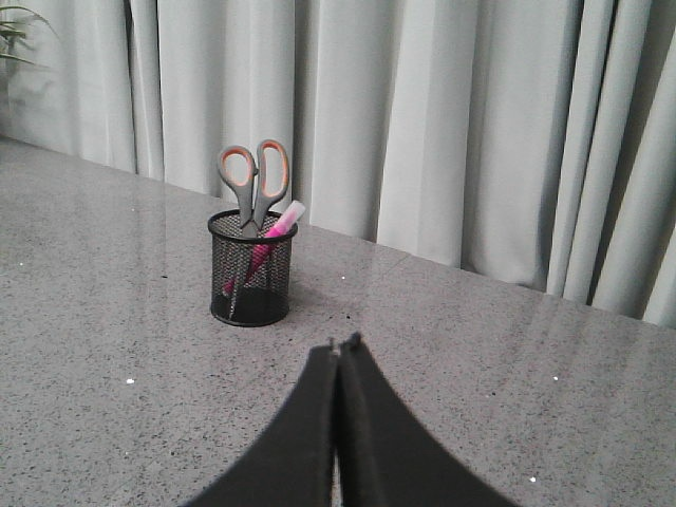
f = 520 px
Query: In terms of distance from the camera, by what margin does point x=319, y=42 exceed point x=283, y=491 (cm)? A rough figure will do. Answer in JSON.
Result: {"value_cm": 65}
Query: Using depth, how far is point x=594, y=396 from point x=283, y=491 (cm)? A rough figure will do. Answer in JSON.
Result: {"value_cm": 48}
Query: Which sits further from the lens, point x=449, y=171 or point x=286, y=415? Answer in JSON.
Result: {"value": "point x=449, y=171"}
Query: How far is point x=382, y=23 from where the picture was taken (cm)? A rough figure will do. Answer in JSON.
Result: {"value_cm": 70}
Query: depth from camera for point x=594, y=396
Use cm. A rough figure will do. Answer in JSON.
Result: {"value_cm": 47}
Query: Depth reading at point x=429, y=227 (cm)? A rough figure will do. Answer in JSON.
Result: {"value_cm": 71}
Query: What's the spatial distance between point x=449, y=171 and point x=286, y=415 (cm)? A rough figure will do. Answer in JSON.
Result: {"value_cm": 63}
